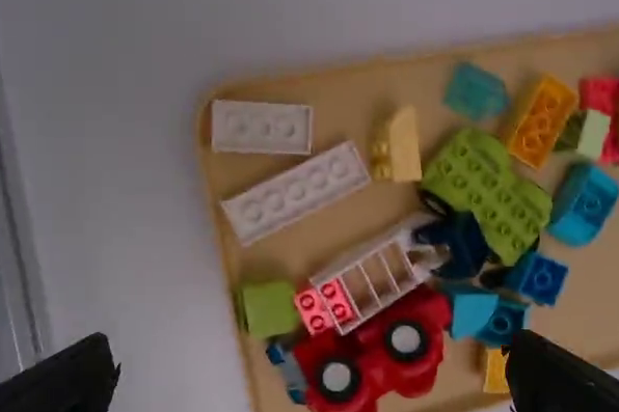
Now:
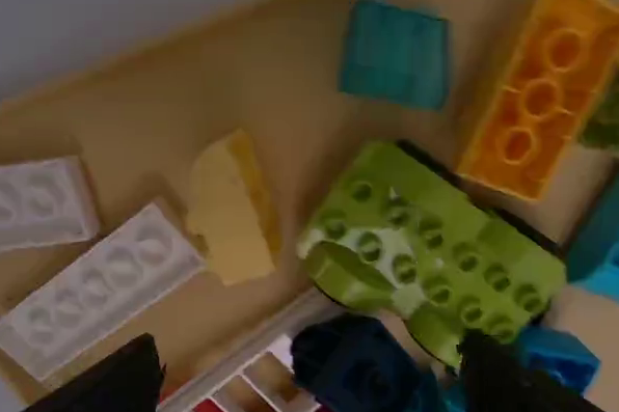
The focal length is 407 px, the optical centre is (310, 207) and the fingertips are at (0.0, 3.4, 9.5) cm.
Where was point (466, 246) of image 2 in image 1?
[506, 190]
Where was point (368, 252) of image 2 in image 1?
[460, 183]
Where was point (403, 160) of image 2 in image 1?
[481, 139]
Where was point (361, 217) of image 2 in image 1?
[458, 165]
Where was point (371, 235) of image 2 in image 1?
[462, 175]
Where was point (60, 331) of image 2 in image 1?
[267, 213]
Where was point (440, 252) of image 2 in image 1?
[493, 191]
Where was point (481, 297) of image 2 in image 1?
[511, 221]
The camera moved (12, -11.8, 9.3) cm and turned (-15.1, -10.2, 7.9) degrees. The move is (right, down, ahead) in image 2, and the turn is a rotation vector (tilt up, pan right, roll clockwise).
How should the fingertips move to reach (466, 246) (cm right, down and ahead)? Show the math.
Same point in image 1: (506, 190)
Lens distortion: small
Without the rotation = (506, 190) rotated by (15.1, 10.2, -7.9) degrees = (608, 32)
Disparity in y = 32 - 246 = -214 px
Pixels from centre = 32 - 207 = -175 px
Depth = (focal length × move down - pixels from centre × move ahead) / disparity = (407 × (-11.8) - (-175) × 9.3) / (-214) = (-4802.6 - (-1627.5)) / (-214) = -3175.1 / (-214) = 14.8 cm
Right of the camera = (x - centre x) × depth / focal length = (466 - 310) × 14.8 / 407 = 5.7 cm
Down from the camera = (y - centre y) × depth / focal length = (246 - 207) × 14.8 / 407 = 1.4 cm
Offset = (right, down, depth) - fingertips = (5.7, 1.4, 14.8) - (0.0, 3.4, 9.5) = (5.7, -2.0, 5.3) cm
Is that point where the fingertips would close? no
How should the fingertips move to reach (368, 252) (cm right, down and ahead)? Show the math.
Same point in image 1: (460, 183)
Lens distortion: small
Without the rotation = (460, 183) rotated by (15.1, 10.2, -7.9) degrees = (548, 34)
Disparity in y = 34 - 252 = -218 px
Pixels from centre = 34 - 207 = -173 px
Depth = (focal length × move down - pixels from centre × move ahead) / disparity = (407 × (-11.8) - (-173) × 9.3) / (-218) = (-4802.6 - (-1608.9)) / (-218) = -3193.7 / (-218) = 14.6 cm
Right of the camera = (x - centre x) × depth / focal length = (368 - 310) × 14.6 / 407 = 2.1 cm
Down from the camera = (y - centre y) × depth / focal length = (252 - 207) × 14.6 / 407 = 1.6 cm
Offset = (right, down, depth) - fingertips = (2.1, 1.6, 14.6) - (0.0, 3.4, 9.5) = (2.1, -1.8, 5.1) cm
Is that point where the fingertips would close? no
